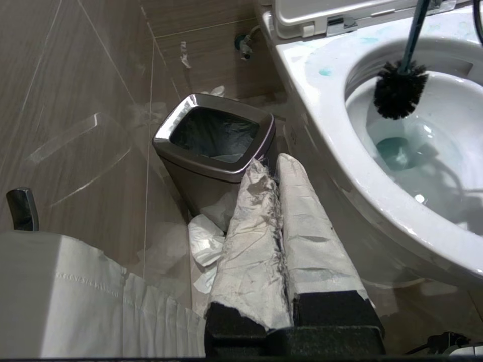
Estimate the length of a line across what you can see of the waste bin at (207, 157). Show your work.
Real span ~ 23.7 cm
Endpoints: (180, 193), (248, 105)
Span in pixels = sqrt((248 - 180)**2 + (193 - 105)**2) = 111 px
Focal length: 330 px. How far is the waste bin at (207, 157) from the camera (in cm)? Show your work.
Distance from the camera = focal length * real span / span in pixels = 330 * 23.7 / 111 = 70.5 cm
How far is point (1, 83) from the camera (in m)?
0.28
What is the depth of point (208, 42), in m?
0.97
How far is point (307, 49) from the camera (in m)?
0.56
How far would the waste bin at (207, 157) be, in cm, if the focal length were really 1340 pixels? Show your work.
Distance from the camera = focal length * real span / span in pixels = 1340 * 23.7 / 111 = 286.1 cm
